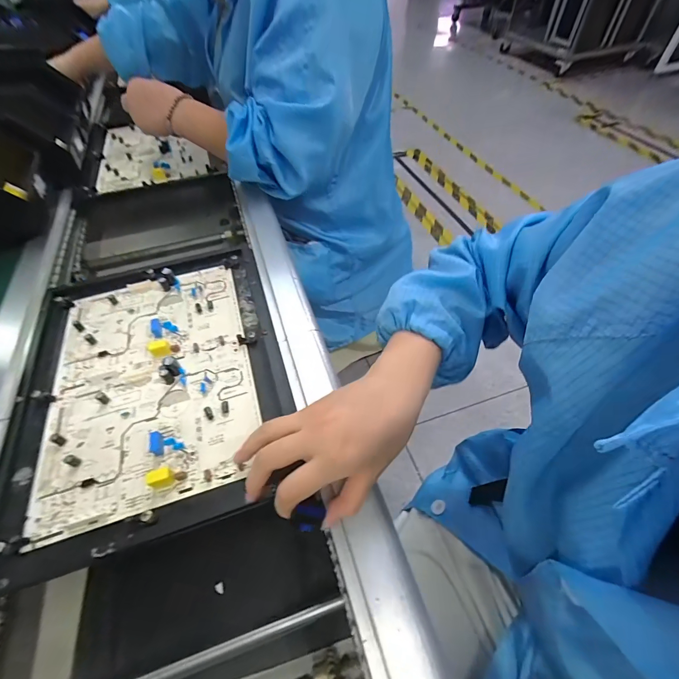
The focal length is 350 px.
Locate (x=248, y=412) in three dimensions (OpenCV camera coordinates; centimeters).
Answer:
(-8.7, 7.0, 33.3)

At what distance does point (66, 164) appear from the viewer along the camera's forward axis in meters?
0.553

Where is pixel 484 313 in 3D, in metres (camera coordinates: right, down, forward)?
(0.135, -0.024, 0.323)

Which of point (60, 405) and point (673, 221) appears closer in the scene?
point (673, 221)

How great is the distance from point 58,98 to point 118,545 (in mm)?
805

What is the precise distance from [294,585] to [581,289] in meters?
0.347

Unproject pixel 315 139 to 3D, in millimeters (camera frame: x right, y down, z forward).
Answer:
(-33, -275, 479)

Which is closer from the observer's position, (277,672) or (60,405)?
(277,672)

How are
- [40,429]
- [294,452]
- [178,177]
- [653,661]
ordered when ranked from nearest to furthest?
[653,661], [294,452], [40,429], [178,177]

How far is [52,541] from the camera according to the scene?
272 millimetres

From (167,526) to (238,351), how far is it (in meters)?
0.173

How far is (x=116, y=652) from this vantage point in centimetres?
30.6

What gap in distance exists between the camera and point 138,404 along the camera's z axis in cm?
34.3

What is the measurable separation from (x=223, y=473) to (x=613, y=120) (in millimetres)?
2170

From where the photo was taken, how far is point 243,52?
498 millimetres

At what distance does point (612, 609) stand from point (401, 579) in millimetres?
121

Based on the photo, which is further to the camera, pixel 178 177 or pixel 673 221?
pixel 178 177

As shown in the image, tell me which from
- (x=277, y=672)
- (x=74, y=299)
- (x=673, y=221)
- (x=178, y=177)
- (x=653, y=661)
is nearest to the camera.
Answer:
(x=653, y=661)

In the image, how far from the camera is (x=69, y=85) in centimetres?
67.5

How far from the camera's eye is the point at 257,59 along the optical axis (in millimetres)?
468

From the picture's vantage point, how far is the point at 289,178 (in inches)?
20.06

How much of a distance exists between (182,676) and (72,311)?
390 mm

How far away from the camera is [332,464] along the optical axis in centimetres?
23.5
